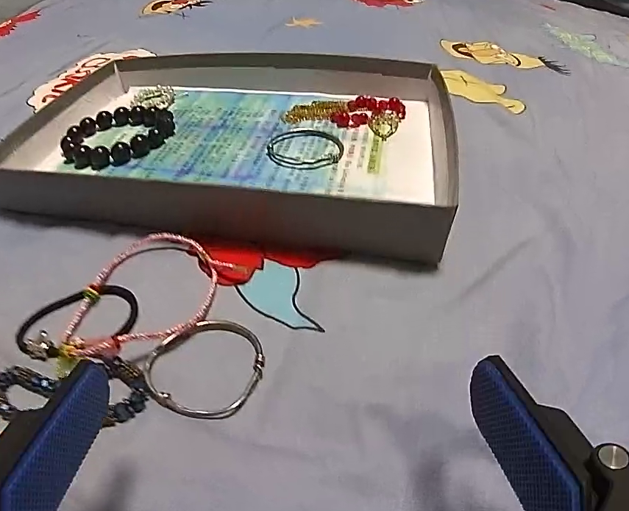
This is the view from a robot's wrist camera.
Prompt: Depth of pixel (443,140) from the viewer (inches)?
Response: Roughly 10.8 inches from the viewpoint.

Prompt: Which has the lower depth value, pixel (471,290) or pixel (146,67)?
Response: The nearer one is pixel (471,290).

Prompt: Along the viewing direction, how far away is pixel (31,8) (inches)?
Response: I'd say 26.2 inches.

